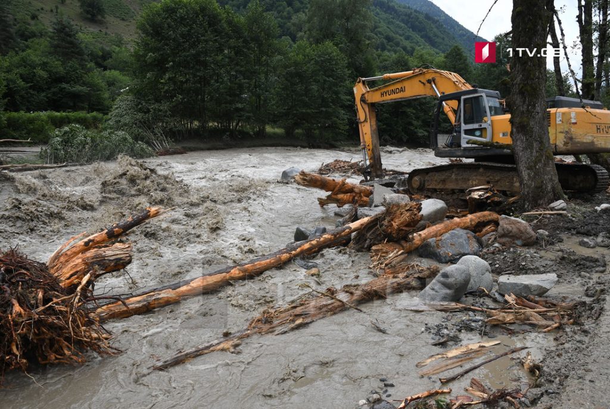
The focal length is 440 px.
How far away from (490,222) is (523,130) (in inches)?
79.6

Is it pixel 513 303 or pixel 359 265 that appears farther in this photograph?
pixel 359 265

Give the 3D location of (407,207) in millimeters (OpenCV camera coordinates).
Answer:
(1633, 47, 7035)

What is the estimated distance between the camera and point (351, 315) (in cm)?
473

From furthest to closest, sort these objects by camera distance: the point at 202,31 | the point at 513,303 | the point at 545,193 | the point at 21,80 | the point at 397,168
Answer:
the point at 21,80
the point at 202,31
the point at 397,168
the point at 545,193
the point at 513,303

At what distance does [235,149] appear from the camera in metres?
26.5

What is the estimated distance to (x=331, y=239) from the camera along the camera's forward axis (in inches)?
281

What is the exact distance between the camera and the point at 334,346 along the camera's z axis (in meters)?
4.03

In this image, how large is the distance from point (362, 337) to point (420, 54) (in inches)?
2236

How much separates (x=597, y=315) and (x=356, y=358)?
87.9 inches

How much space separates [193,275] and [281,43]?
25595 mm

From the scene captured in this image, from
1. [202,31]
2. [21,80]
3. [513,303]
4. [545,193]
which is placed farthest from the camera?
[21,80]

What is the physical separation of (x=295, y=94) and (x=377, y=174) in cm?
1774

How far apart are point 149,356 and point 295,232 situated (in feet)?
15.8

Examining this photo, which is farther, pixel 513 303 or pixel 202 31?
pixel 202 31

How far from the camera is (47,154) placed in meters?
15.3

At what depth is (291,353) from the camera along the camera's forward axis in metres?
3.94

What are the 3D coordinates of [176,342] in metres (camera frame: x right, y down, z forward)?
(-1.26, 1.35, 4.32)

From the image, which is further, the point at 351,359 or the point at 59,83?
the point at 59,83

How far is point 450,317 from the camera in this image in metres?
4.47

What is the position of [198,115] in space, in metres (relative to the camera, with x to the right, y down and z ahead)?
(-6.36, -5.34, 26.45)

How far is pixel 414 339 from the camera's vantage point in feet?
13.4

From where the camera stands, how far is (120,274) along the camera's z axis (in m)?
6.25
